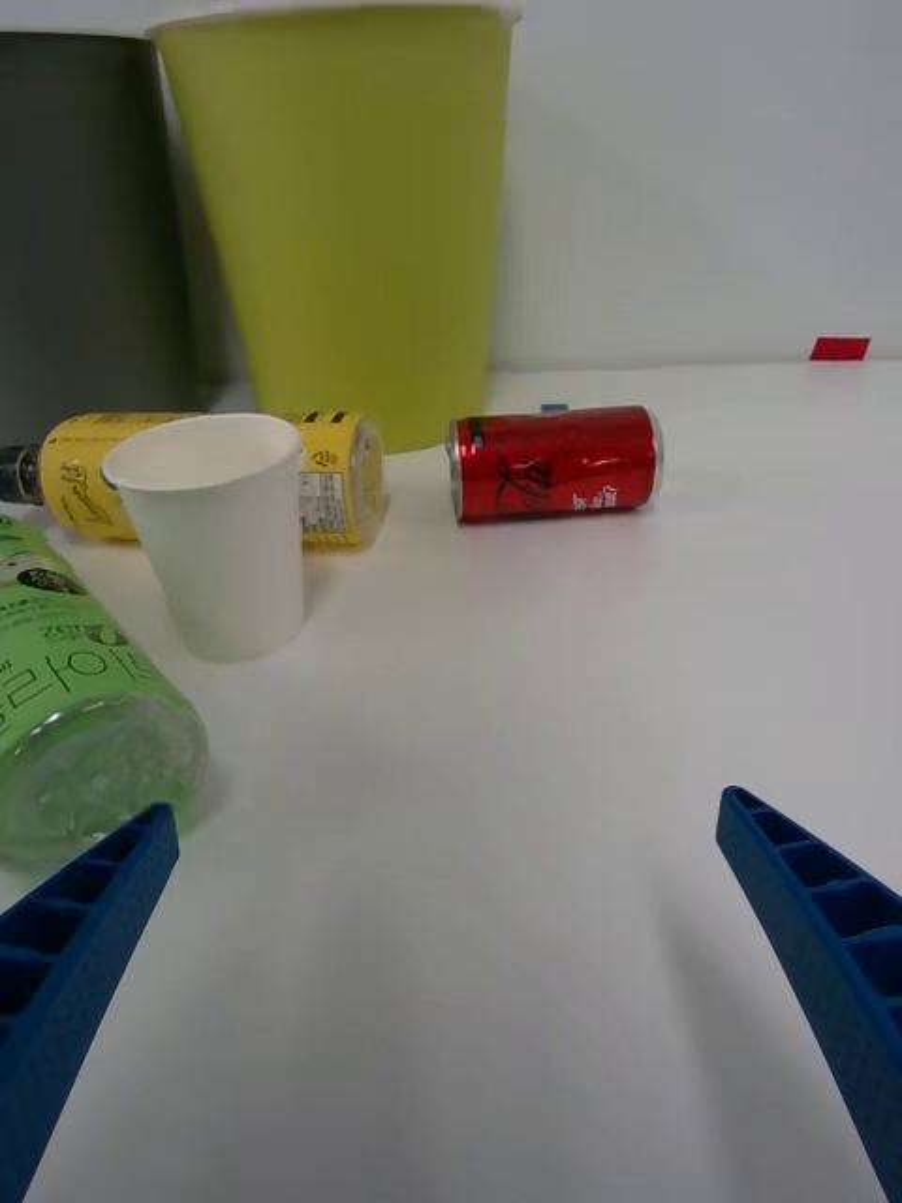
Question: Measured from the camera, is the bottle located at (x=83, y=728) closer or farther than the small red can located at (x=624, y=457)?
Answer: closer

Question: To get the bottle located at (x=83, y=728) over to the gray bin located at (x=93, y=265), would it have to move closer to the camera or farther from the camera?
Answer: farther

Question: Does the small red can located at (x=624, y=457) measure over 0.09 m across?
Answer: no

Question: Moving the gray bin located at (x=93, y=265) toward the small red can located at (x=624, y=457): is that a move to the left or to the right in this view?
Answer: right

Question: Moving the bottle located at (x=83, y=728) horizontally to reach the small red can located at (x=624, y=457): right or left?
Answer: right

